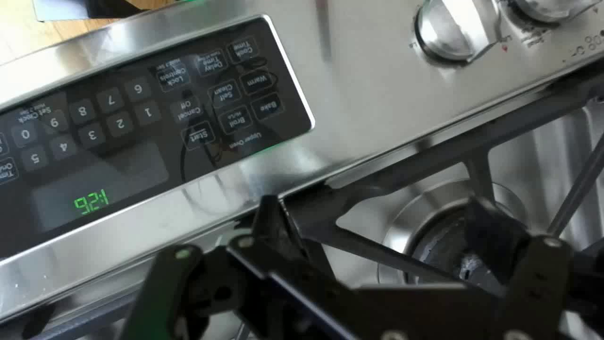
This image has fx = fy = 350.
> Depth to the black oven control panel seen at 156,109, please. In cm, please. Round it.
23 cm
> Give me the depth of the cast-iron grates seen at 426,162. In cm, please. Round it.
23 cm
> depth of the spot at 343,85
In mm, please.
232 mm
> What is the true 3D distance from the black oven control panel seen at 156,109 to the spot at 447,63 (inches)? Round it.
8 in
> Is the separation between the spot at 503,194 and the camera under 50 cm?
Yes
